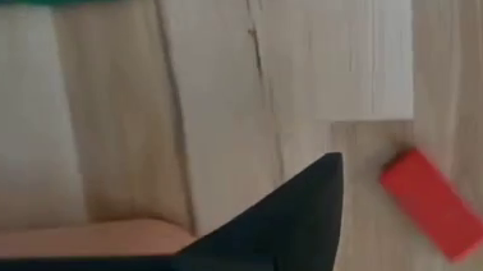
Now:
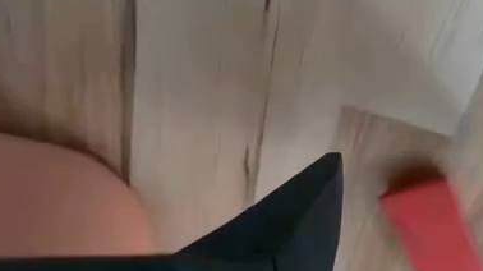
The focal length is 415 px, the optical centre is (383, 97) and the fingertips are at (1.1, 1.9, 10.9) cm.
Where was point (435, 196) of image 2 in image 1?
[417, 165]
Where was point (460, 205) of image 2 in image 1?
[439, 167]
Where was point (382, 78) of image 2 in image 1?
[349, 93]
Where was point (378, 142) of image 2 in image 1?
[363, 140]
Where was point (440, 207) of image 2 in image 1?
[424, 173]
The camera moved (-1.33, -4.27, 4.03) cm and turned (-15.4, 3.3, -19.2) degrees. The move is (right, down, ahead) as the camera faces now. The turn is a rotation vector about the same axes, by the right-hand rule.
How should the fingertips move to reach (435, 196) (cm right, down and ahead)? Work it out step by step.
In image 1: (417, 165)
Lens distortion: small
Without the rotation = (417, 165) rotated by (15.4, -3.3, 19.2) degrees = (388, 58)
Shift in y = 58 - 196 = -138 px
Pixels from centre = 58 - 97 = -39 px
Depth = (focal length × move down - pixels from centre × move ahead) / shift = (415 × (-4.27) - (-39) × 4.03) / (-138) = (-1772.05 - (-157.17)) / (-138) = -1614.88 / (-138) = 11.7 cm
Right of the camera = (x - centre x) × depth / focal length = (435 - 383) × 11.7 / 415 = 1.5 cm
Down from the camera = (y - centre y) × depth / focal length = (196 - 97) × 11.7 / 415 = 2.8 cm
Offset = (right, down, depth) - fingertips = (1.5, 2.8, 11.7) - (1.1, 1.9, 10.9) = (0.4, 0.9, 0.8) cm
Between the fingers? maybe
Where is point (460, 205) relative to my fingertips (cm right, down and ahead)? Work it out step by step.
In image 1: (439, 167)
Lens distortion: small
Without the rotation = (439, 167) rotated by (15.4, -3.3, 19.2) degrees = (407, 67)
Shift in y = 67 - 205 = -138 px
Pixels from centre = 67 - 97 = -30 px
Depth = (focal length × move down - pixels from centre × move ahead) / shift = (415 × (-4.27) - (-30) × 4.03) / (-138) = (-1772.05 - (-120.9)) / (-138) = -1651.15 / (-138) = 12.0 cm
Right of the camera = (x - centre x) × depth / focal length = (460 - 383) × 12.0 / 415 = 2.2 cm
Down from the camera = (y - centre y) × depth / focal length = (205 - 97) × 12.0 / 415 = 3.1 cm
Offset = (right, down, depth) - fingertips = (2.2, 3.1, 12.0) - (1.1, 1.9, 10.9) = (1.1, 1.2, 1.1) cm
Between the fingers? maybe
